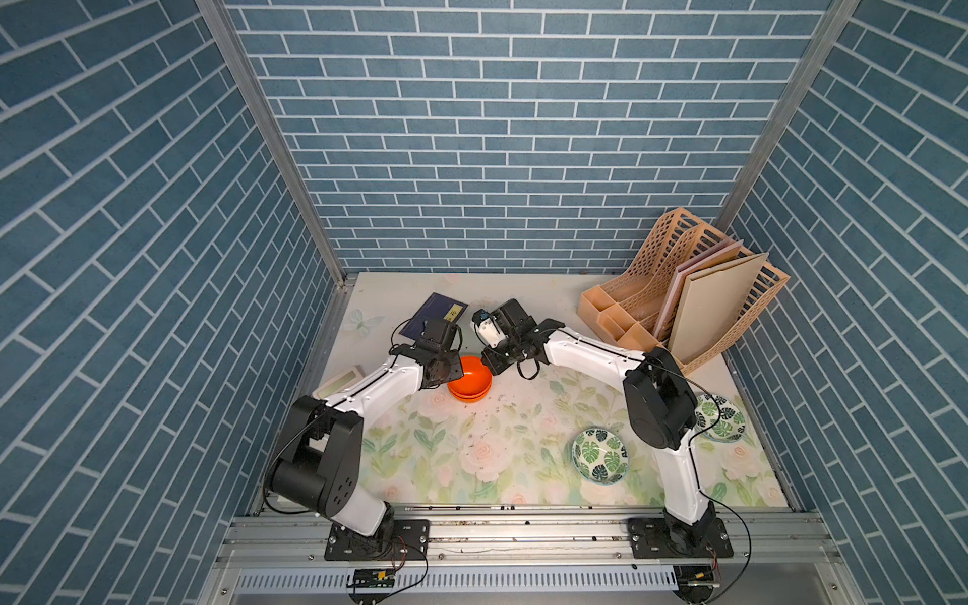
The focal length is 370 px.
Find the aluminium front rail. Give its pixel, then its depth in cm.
(248, 542), 76.1 cm
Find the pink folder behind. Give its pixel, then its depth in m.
(664, 325), 0.940 m
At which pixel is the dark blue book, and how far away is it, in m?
(436, 306), 1.144 m
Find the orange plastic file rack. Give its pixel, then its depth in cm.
(626, 307), 110.2 cm
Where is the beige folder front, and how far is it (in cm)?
(713, 299), 96.5 cm
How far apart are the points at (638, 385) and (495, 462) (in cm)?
45.3
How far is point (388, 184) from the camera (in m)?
1.012
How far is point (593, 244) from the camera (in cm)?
118.2
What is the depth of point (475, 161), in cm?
96.2
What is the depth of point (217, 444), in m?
0.729
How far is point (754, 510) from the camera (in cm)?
81.3
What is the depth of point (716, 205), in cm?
107.5
